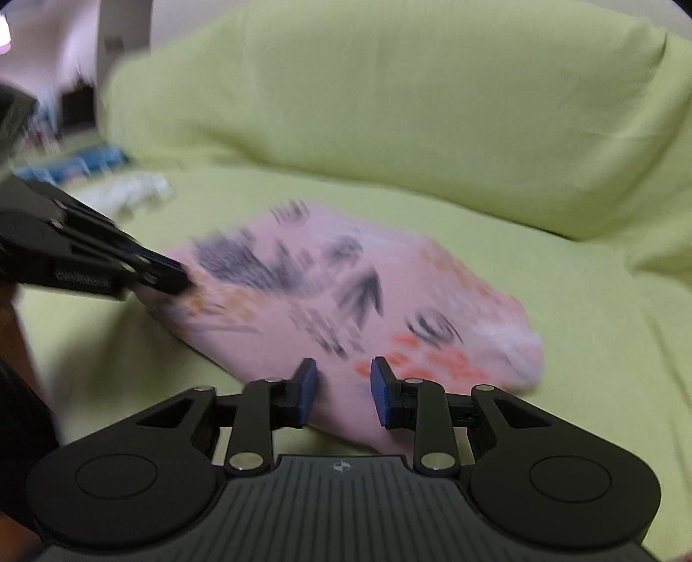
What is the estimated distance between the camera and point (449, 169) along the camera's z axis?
1.273ft

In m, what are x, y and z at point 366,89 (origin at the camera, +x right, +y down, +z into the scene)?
(0.027, -0.277, 0.371)

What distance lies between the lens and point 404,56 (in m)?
0.328

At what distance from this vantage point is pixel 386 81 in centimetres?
35.6

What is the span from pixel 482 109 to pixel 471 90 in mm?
29

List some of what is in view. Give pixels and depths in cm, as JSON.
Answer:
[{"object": "sofa back cushion", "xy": [389, 108], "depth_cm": 37.5}]

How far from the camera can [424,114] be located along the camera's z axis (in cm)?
36.3

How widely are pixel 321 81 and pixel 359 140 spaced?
0.105 m

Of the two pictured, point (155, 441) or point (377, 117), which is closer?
point (155, 441)

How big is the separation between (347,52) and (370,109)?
3.60 inches

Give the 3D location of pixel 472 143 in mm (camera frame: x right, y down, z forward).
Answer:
(162, -196, 361)

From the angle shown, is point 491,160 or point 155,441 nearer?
point 155,441

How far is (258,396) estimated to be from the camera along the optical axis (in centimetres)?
8.7

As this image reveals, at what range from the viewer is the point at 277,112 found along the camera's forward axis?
0.432 meters

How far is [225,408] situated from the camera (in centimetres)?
8.5

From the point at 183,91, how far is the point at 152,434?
0.646 m

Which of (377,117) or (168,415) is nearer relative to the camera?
(168,415)

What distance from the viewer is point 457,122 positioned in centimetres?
35.3
